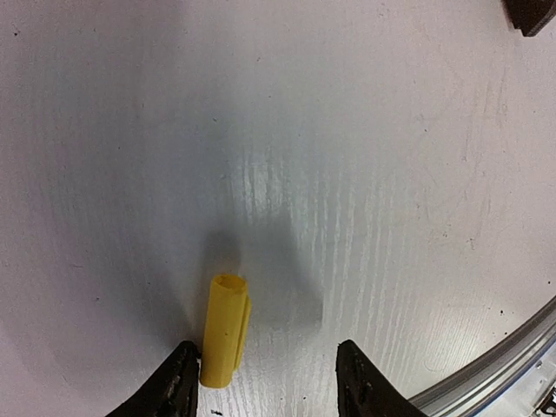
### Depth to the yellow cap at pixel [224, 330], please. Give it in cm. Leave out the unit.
8.6

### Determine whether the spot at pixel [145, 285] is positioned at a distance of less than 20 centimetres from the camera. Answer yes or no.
Yes

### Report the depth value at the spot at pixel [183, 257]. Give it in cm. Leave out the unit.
8.7

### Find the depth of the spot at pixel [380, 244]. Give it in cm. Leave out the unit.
10.6

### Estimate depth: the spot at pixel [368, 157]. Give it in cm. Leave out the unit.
9.5

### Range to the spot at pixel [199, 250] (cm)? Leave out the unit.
8.7

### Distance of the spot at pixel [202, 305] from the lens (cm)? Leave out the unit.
9.2

